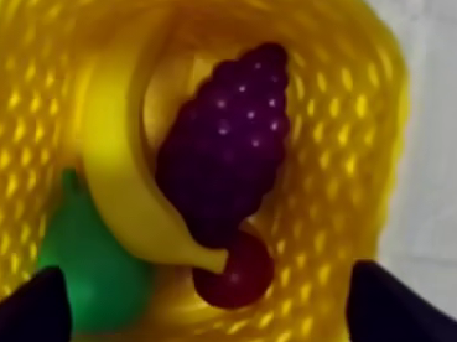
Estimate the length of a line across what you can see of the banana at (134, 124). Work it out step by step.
Physical span: about 12.0 cm
Endpoints: (114, 35), (166, 263)
Span in pixels = sqrt((166 - 114)^2 + (263 - 35)^2) = 234 px
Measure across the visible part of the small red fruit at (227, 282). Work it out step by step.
Physical span: about 4.3 cm
Endpoints: (207, 300), (266, 250)
Span in pixels = sqrt((266 - 207)^2 + (300 - 250)^2) = 77 px
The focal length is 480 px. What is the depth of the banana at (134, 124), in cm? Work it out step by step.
Depth = focal length * physical span / span in pixels = 480 * 12.0 / 234 = 24.6 cm
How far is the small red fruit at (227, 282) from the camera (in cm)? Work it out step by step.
Depth = focal length * physical span / span in pixels = 480 * 4.3 / 77 = 26.8 cm
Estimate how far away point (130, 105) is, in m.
0.236
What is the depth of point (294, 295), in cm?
25.6
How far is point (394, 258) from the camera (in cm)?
31.6
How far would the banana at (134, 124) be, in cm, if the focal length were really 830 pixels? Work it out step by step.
Depth = focal length * physical span / span in pixels = 830 * 12.0 / 234 = 42.6 cm
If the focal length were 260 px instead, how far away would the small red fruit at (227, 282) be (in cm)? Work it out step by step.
Depth = focal length * physical span / span in pixels = 260 * 4.3 / 77 = 14.5 cm
